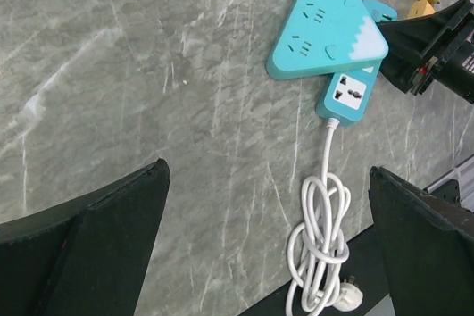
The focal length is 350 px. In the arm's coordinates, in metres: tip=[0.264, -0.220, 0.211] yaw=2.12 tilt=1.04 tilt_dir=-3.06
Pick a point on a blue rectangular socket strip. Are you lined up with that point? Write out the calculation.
Blue rectangular socket strip: pixel (351, 93)
Spot straight below the gripper: (140, 148)
Offset right in the picture ≈ 0.221 m
Offset up in the picture ≈ 0.060 m
Picture right, in the arm's axes = (cos(yaw), sin(yaw)) = (cos(2.12), sin(2.12)) = (-0.522, 0.853)
Picture up, in the arm's axes = (-sin(yaw), cos(yaw)) = (-0.853, -0.522)
Move = offset right × picture right + offset up × picture up = 0.221 × (-0.522, 0.853) + 0.060 × (-0.853, -0.522) = (-0.167, 0.157) m
New position = tip + move = (0.264, -0.220) + (-0.167, 0.157) = (0.097, -0.063) m
Distance to move = √((-0.167)² + 0.157²) = 0.229 m
Lined up (within 0.02 m)? 0.229 ≥ 0.02, so no
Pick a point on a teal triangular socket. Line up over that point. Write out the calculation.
Teal triangular socket: pixel (328, 21)
Spot straight below the gripper: (140, 148)
Offset right in the picture ≈ 0.178 m
Offset up in the picture ≈ 0.134 m
Picture right, in the arm's axes = (cos(yaw), sin(yaw)) = (cos(2.12), sin(2.12)) = (-0.522, 0.853)
Picture up, in the arm's axes = (-sin(yaw), cos(yaw)) = (-0.853, -0.522)
Move = offset right × picture right + offset up × picture up = 0.178 × (-0.522, 0.853) + 0.134 × (-0.853, -0.522) = (-0.207, 0.082) m
New position = tip + move = (0.264, -0.220) + (-0.207, 0.082) = (0.057, -0.138) m
Distance to move = √((-0.207)² + 0.082²) = 0.223 m
Lined up before moving (within 0.02 m)? 0.223 ≥ 0.02, so no
